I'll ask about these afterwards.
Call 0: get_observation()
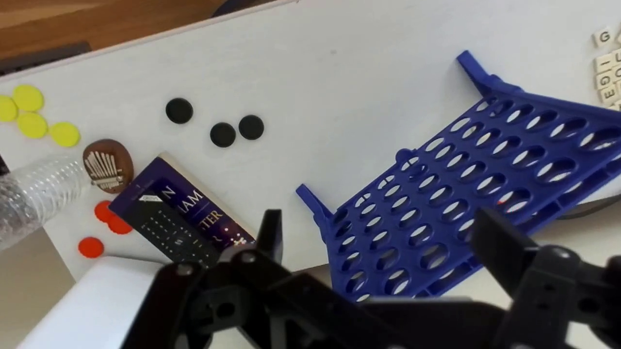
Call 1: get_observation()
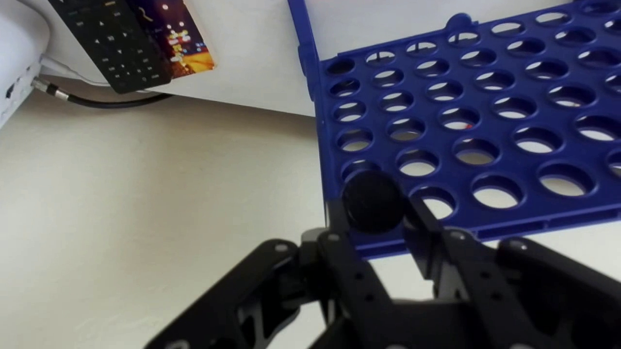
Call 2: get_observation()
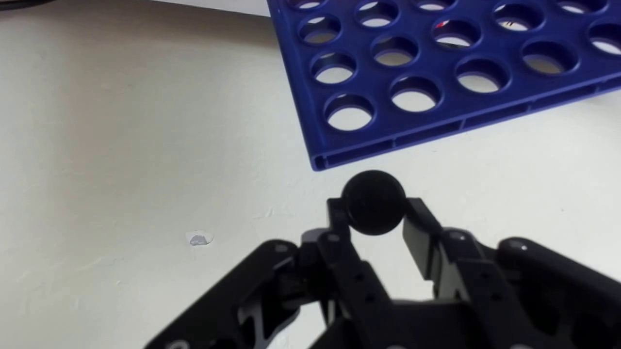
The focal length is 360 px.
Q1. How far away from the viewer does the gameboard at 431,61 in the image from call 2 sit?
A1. 18.9 cm

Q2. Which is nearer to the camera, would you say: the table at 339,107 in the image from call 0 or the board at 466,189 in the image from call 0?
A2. the board

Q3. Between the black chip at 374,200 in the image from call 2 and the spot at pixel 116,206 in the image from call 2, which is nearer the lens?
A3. the black chip at 374,200 in the image from call 2

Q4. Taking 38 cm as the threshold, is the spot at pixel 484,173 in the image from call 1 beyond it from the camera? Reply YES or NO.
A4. NO

